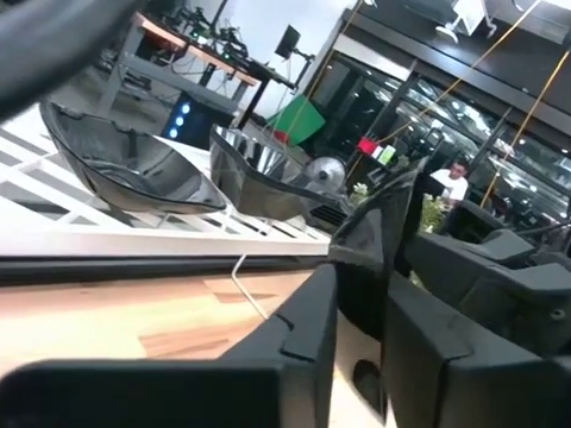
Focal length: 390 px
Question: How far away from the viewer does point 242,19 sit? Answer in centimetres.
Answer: 358.6 cm

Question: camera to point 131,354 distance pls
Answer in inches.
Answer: 12.9 in

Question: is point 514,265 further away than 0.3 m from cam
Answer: No

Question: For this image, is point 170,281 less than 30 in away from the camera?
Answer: Yes

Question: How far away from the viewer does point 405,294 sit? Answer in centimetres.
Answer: 8.3 cm

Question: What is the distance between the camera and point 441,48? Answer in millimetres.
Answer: 3908 mm

